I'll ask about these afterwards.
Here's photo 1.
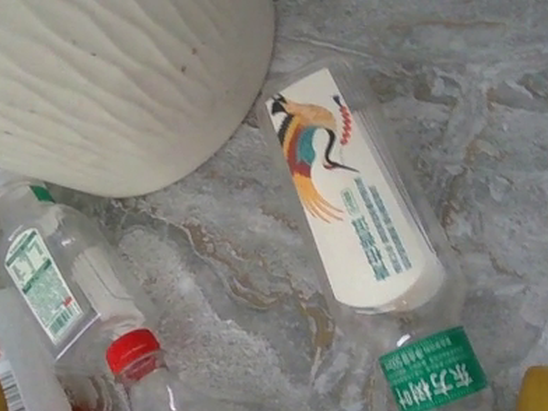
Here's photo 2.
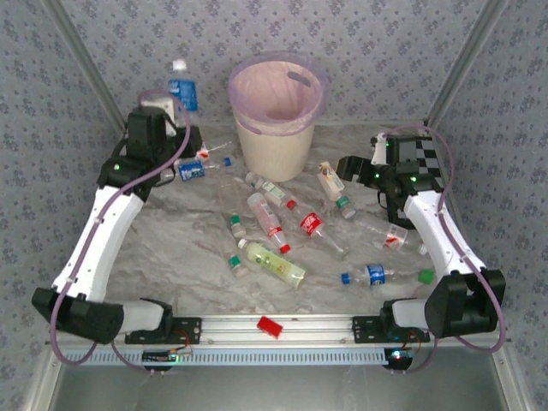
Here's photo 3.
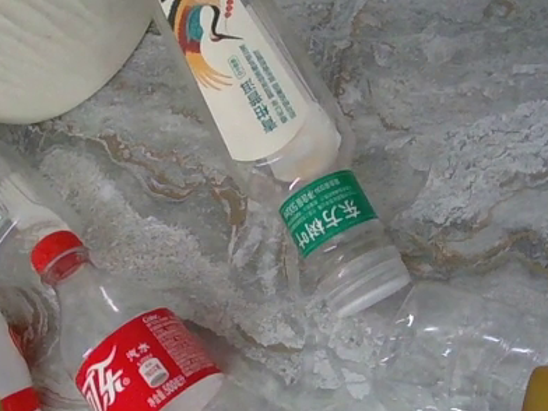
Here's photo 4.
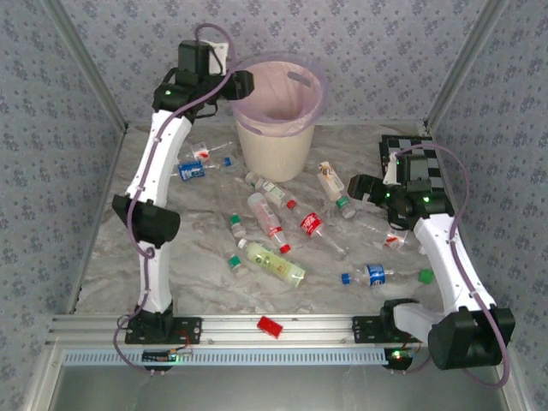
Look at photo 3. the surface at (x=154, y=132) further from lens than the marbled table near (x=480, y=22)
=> Yes
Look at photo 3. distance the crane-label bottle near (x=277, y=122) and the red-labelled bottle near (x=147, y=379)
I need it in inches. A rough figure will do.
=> 5 inches or so.
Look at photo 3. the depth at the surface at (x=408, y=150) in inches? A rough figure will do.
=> It's 11 inches away.
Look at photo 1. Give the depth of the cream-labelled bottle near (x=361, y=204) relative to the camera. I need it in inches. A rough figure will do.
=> Roughly 10 inches from the viewpoint.
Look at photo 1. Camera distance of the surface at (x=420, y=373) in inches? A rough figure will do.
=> It's roughly 9 inches from the lens.
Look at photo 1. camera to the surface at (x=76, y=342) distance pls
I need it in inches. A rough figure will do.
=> Estimated at 12 inches.
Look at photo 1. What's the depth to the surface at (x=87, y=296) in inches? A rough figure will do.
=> 12 inches or so.
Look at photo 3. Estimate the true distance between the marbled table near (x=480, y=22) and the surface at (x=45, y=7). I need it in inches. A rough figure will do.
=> 9 inches or so.
